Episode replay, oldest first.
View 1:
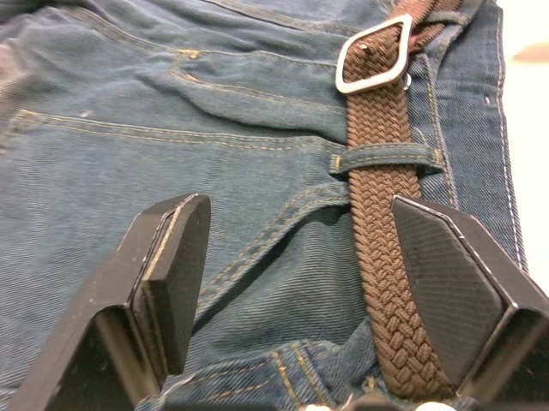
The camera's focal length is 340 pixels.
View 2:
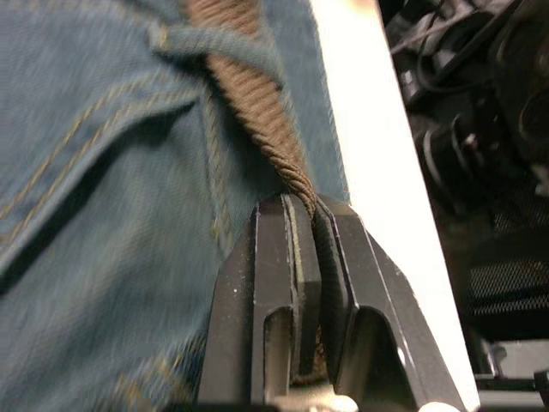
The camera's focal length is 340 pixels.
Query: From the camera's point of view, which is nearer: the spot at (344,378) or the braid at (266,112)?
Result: spot at (344,378)
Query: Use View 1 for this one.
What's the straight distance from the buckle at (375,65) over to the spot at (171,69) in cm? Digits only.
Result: 11.9
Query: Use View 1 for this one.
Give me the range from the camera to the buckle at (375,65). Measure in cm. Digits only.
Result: 17.0
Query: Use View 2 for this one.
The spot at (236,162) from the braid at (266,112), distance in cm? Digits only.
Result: 2.0
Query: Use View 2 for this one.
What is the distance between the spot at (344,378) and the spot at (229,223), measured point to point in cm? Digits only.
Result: 5.2
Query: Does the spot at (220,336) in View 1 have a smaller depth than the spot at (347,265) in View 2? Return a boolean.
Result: false
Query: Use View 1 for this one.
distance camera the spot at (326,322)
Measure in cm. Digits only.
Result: 11.4
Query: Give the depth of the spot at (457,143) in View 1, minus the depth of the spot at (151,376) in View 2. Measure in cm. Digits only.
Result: 7.6
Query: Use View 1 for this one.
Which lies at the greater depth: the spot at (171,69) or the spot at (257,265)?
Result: spot at (171,69)
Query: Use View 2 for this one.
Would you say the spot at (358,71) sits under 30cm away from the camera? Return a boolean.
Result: true
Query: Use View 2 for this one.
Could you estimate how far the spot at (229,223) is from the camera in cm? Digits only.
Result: 9.9
